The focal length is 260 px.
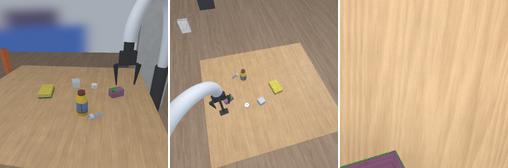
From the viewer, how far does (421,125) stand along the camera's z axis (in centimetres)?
12.3

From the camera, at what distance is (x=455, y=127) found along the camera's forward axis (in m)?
0.122

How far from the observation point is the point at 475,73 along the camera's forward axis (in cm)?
11.0

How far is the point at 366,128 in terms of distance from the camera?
12.6 cm

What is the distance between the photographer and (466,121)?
0.120 m
